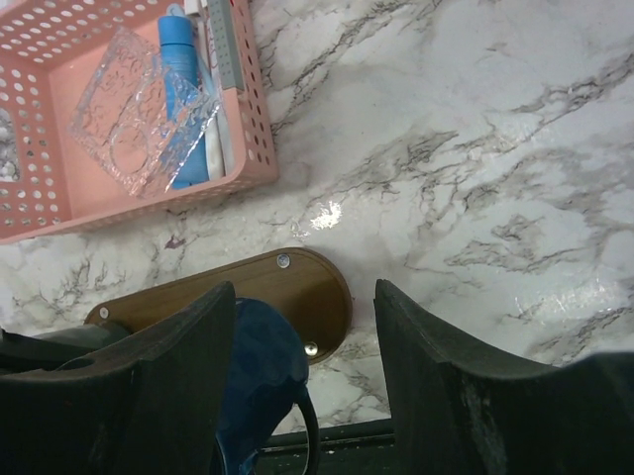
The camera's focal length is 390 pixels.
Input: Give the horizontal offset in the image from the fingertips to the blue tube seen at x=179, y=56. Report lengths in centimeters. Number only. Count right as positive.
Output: -11.5
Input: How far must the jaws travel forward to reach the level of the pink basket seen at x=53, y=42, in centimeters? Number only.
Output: 33.4
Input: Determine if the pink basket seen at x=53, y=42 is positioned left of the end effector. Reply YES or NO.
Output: YES.
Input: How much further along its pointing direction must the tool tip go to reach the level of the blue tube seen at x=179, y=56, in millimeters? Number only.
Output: 257
